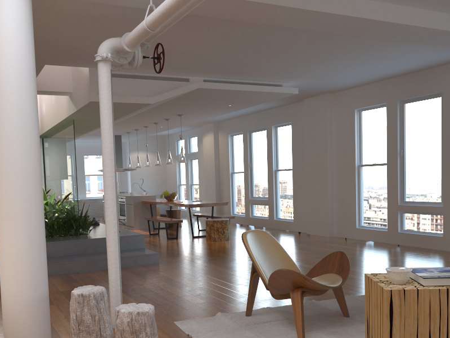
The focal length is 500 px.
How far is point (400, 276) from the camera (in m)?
2.927
